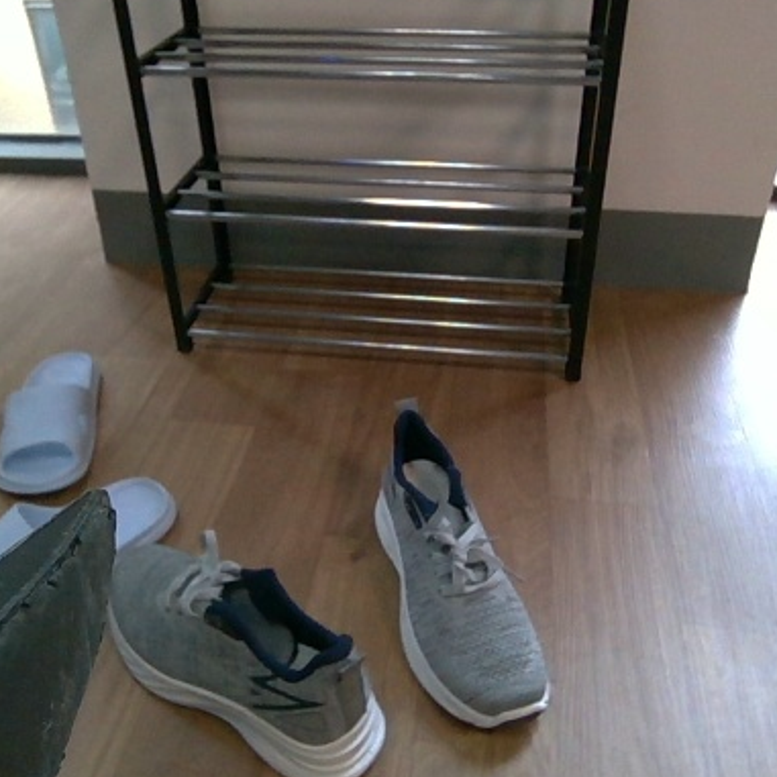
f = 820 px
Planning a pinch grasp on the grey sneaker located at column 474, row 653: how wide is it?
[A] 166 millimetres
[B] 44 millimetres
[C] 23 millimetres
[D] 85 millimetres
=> [D] 85 millimetres
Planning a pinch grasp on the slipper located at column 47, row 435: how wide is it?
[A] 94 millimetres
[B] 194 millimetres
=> [A] 94 millimetres
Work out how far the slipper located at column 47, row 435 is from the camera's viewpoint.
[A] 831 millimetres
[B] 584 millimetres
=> [A] 831 millimetres
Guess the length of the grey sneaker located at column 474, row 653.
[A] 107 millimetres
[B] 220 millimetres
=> [B] 220 millimetres
